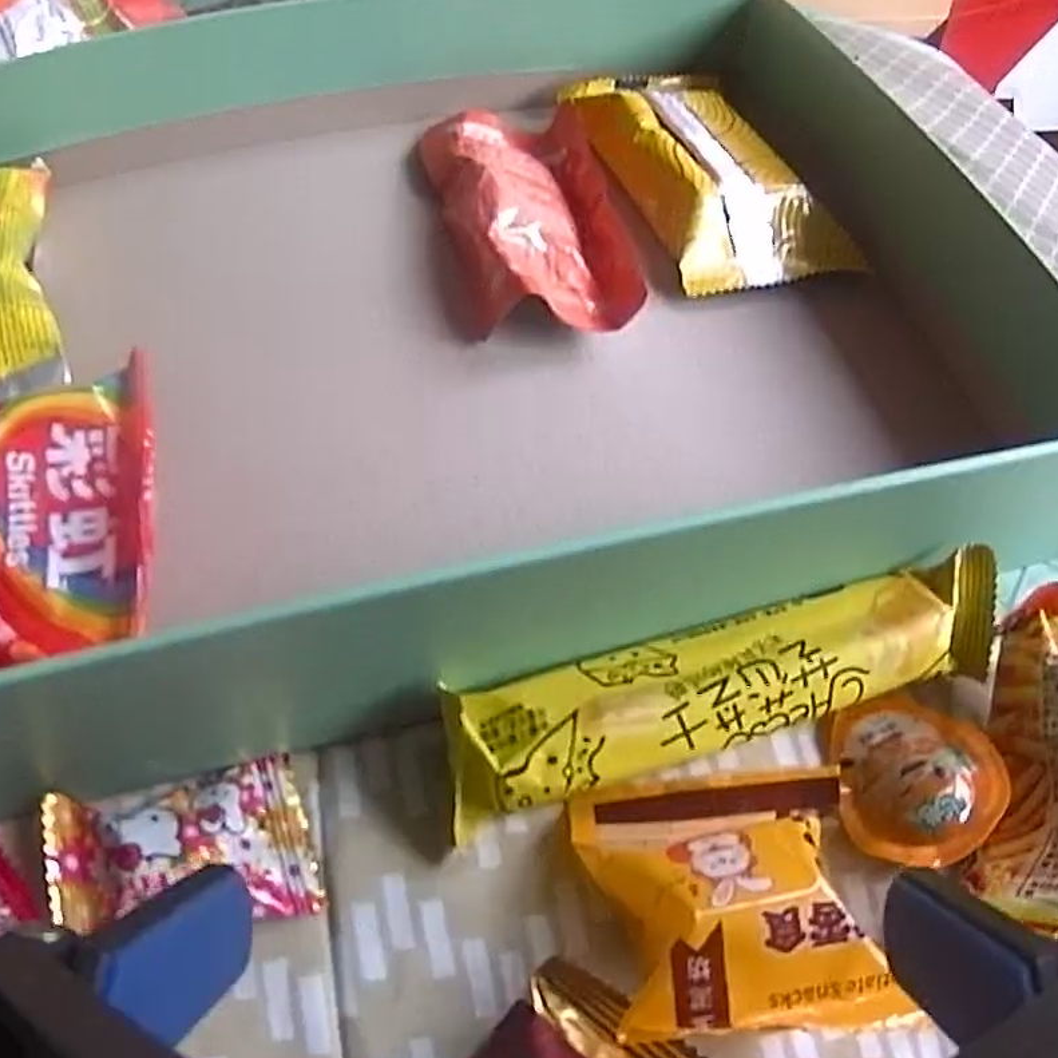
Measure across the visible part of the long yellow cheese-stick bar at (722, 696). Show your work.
True size ≈ 2.6 cm
Edges: (700, 627), (738, 744)
Size in the image = sqrt((738 - 700)^2 + (744 - 627)^2) = 123 px
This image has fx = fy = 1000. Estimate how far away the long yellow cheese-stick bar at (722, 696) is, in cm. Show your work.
Depth = focal length * true size / size in the image = 1000 * 2.6 / 123 = 21.1 cm
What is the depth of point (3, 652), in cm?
17.9
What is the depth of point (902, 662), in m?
0.213
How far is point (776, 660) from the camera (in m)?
0.208
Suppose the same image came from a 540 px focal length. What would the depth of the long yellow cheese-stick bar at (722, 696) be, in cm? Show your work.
Depth = focal length * true size / size in the image = 540 * 2.6 / 123 = 11.4 cm
